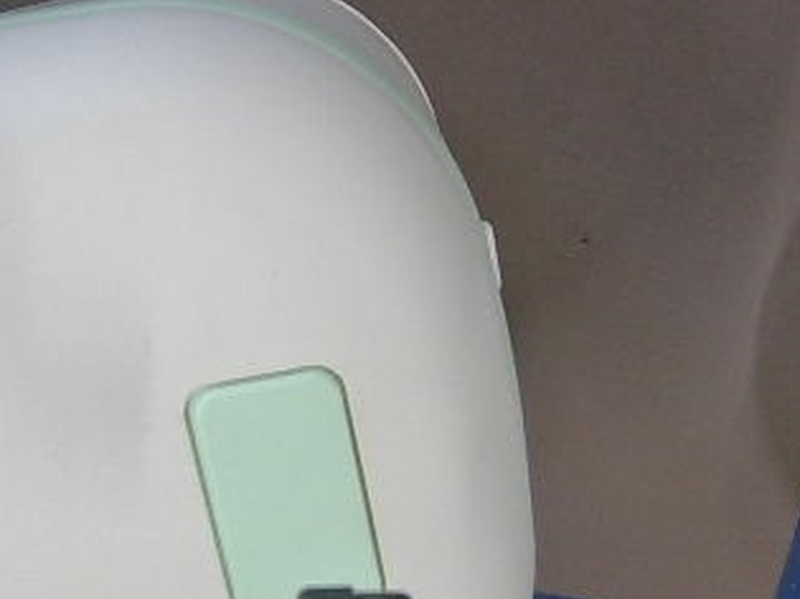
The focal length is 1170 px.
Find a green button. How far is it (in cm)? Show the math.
Pixel: (275, 447)
Edge pixels: (211, 515), (362, 482)
Span in pixels = √((362 − 211)² + (515 − 482)²) = 155 px
True span ≈ 2.5 cm
Depth = focal length × true span ÷ span in pixels = 1170 × 2.5 ÷ 155 = 18.9 cm
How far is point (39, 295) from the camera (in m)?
0.184
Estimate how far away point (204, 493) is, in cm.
19.0
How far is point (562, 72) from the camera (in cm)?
34.9
